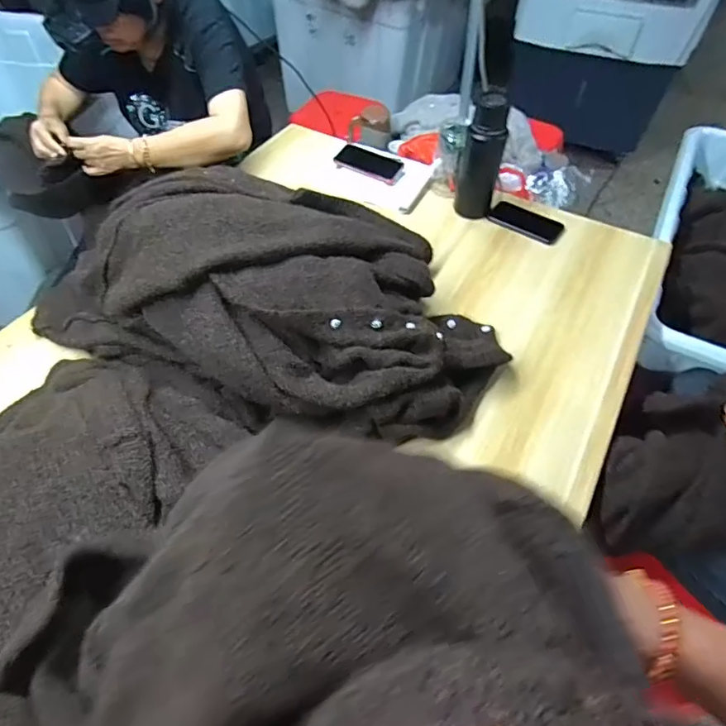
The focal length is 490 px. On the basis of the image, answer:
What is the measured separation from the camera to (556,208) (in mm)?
1124

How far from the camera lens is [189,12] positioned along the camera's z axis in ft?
3.42

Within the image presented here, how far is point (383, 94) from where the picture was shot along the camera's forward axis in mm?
2088

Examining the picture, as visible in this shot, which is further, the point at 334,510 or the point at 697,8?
the point at 697,8

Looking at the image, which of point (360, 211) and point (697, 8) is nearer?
point (360, 211)

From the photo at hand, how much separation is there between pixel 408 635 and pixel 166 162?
107.0 cm

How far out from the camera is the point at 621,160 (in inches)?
88.54

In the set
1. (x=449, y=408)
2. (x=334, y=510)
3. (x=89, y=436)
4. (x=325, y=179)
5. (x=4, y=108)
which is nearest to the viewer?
(x=334, y=510)

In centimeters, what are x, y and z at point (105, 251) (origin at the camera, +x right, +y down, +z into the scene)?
(-42.3, -18.2, 79.6)

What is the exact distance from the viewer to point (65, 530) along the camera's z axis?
1.658 ft

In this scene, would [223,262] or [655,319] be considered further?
[655,319]

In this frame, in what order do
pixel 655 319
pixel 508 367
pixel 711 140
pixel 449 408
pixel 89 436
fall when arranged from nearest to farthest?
pixel 89 436 < pixel 449 408 < pixel 508 367 < pixel 655 319 < pixel 711 140

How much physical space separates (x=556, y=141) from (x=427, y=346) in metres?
1.26

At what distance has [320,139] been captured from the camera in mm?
1230

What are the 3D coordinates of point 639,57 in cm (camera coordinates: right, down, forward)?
(111.9, -123.6, 196.4)

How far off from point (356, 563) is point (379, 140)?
4.621 feet

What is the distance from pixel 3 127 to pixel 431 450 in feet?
3.97

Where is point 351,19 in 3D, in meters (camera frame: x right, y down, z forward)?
(-0.042, -1.304, 1.842)

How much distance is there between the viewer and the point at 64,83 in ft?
3.80

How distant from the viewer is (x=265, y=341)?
703 mm

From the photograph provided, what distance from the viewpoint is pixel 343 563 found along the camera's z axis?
0.25 meters

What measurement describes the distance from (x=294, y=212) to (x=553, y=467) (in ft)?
1.90

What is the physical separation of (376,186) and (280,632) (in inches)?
40.84
